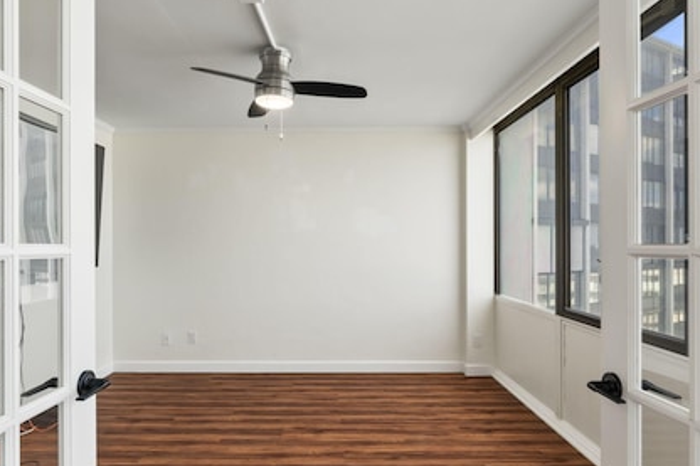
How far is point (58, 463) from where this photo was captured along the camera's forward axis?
1.08 metres

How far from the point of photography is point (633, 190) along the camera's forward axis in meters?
1.14

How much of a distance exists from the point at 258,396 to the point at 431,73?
2.89 metres

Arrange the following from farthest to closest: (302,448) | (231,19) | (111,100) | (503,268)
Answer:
(503,268) > (111,100) > (302,448) > (231,19)

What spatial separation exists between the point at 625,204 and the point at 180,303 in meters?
4.45

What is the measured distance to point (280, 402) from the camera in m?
3.94

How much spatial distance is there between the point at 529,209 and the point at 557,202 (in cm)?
62

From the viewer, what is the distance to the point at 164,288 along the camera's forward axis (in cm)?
487

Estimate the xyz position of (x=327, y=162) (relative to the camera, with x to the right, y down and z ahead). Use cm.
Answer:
(-24, -70, 492)

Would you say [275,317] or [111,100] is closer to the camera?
[111,100]

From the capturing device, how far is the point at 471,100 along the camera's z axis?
406cm

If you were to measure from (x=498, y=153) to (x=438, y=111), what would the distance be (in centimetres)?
82

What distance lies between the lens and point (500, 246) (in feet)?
15.6

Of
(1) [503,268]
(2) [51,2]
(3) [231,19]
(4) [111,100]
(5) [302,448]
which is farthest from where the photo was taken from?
(1) [503,268]

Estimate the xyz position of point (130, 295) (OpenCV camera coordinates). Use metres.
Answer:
(-2.22, 0.63, 4.86)

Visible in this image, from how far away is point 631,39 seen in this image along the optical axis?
114 cm

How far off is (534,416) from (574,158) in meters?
1.86

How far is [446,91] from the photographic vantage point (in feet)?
12.6

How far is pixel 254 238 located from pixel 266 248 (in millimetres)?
156

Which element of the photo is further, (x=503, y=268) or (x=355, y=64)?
(x=503, y=268)

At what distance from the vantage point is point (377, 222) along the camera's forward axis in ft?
16.2

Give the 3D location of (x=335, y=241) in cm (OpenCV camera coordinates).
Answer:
(-15, 9, 492)

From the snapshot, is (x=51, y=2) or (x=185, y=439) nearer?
(x=51, y=2)
